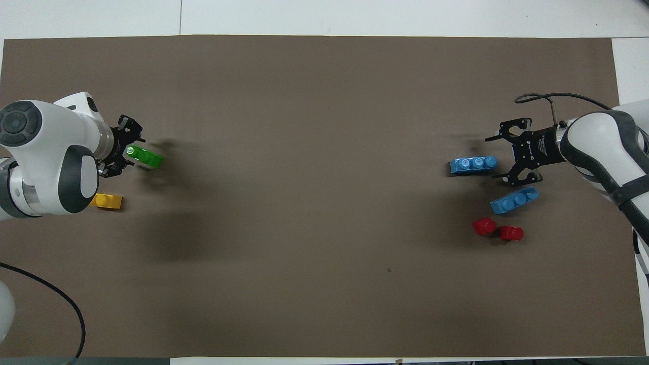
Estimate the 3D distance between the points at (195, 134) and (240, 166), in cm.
13.8
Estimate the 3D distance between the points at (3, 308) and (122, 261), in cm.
45.3
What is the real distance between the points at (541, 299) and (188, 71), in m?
1.033
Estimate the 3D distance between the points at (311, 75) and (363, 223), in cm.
39.8
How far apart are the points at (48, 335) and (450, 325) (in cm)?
94.2
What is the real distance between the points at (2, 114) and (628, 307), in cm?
127.5
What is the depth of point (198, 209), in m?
0.849
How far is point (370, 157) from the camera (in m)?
0.869
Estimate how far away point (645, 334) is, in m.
0.813
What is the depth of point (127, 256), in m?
0.838
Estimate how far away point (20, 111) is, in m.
0.492
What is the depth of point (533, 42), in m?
0.898
